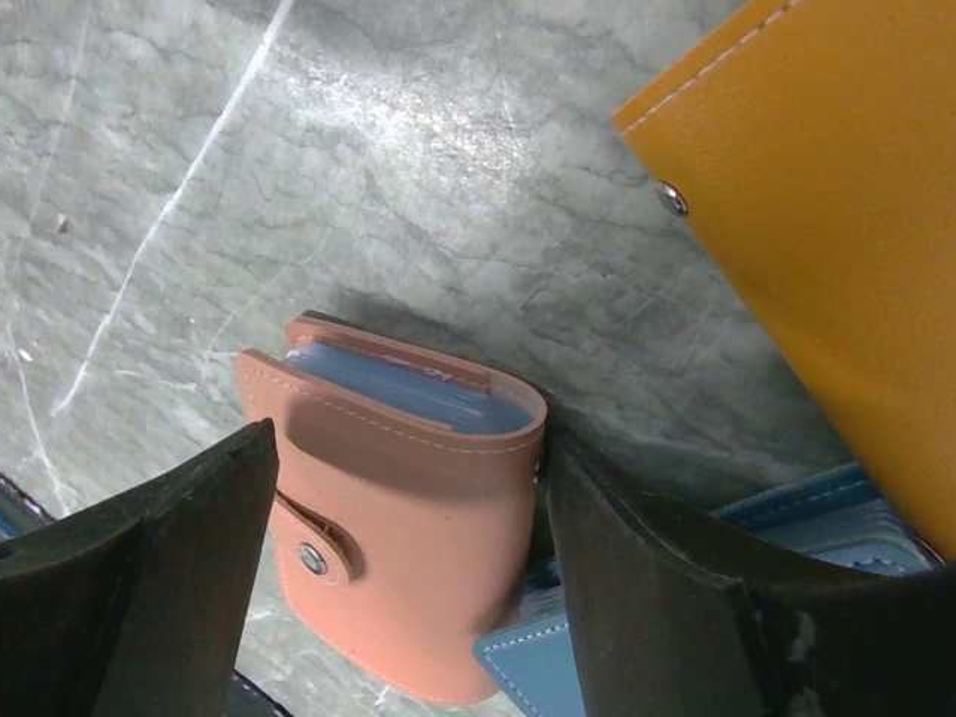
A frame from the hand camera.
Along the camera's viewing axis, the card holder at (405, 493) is 5.6 inches out.
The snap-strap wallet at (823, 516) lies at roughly 4.7 inches from the camera.
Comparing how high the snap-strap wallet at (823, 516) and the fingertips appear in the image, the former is lower.
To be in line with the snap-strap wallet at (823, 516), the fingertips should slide 3.1 inches to the right.
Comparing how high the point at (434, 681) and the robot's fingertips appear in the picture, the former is lower.
